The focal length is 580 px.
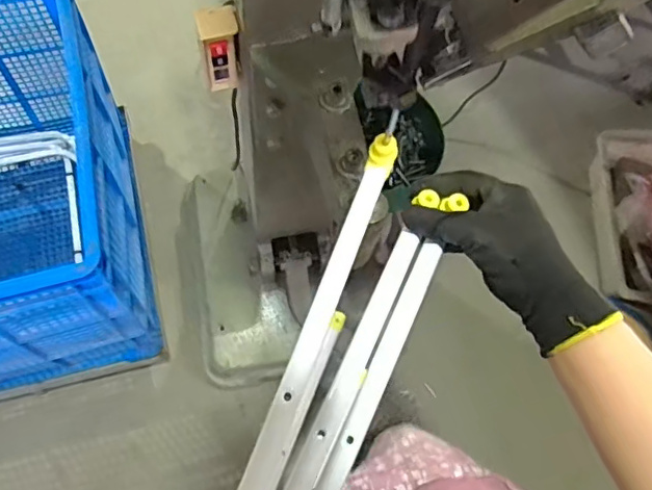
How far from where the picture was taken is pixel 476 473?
68.4 centimetres

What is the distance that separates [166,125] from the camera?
1659 millimetres

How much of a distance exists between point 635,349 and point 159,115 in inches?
59.68

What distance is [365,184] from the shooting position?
447 mm

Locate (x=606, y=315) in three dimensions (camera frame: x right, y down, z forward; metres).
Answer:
(0.181, 0.045, 0.400)

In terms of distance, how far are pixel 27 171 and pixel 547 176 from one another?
1.420 m

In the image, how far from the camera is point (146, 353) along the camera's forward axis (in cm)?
124.9

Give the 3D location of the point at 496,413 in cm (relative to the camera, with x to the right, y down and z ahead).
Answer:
(37.4, 37.2, 135.1)

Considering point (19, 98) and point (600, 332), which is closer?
point (600, 332)

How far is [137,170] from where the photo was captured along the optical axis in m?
1.538

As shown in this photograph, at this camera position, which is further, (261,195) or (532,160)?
(532,160)

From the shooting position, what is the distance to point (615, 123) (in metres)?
1.767

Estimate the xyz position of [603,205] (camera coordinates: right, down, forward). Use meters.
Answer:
(0.738, -0.108, 1.636)

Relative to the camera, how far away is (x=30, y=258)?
1.362 m

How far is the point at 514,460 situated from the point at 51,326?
3.328 ft

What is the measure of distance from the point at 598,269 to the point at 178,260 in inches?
44.63

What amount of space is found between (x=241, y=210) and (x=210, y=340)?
0.322m

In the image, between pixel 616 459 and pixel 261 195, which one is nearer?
pixel 616 459

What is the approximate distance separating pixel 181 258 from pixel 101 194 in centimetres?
53.7

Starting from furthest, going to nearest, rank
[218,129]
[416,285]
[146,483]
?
[218,129]
[146,483]
[416,285]

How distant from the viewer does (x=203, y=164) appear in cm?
160.7

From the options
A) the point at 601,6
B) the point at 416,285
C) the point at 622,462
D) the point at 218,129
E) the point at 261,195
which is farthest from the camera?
the point at 218,129

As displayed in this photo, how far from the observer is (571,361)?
1.344 ft
